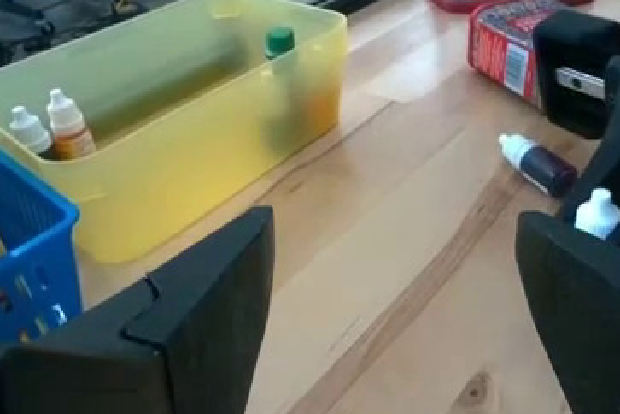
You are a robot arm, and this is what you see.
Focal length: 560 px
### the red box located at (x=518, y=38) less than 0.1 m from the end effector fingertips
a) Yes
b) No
b

